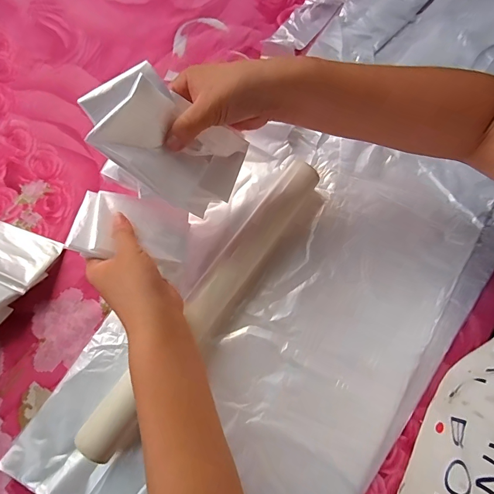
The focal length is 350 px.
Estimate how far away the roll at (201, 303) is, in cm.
36.3
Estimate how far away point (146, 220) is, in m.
0.324
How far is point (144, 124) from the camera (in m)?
0.288
